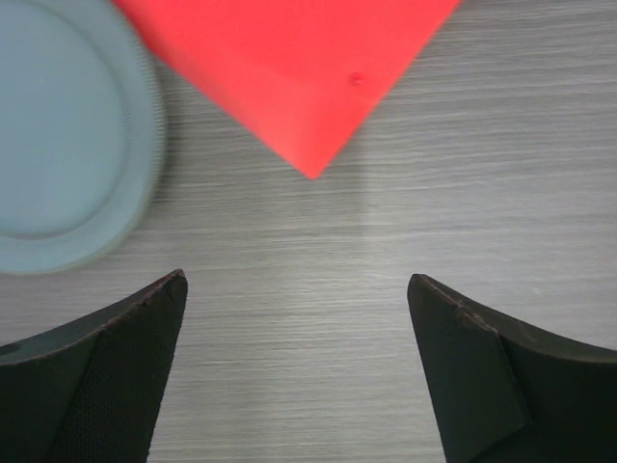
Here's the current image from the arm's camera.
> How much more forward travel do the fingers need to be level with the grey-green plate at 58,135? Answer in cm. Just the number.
15.0
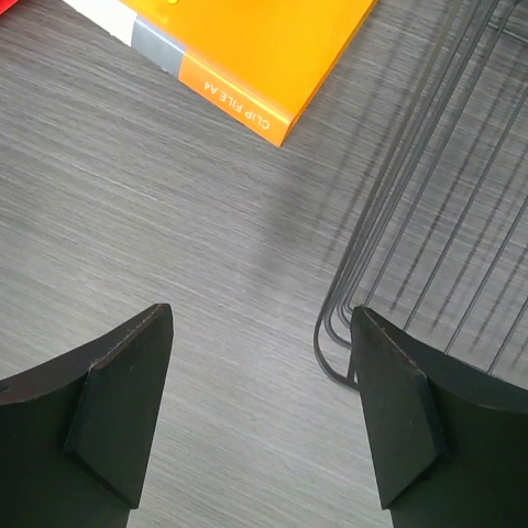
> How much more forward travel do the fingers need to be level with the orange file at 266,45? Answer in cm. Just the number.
20.5
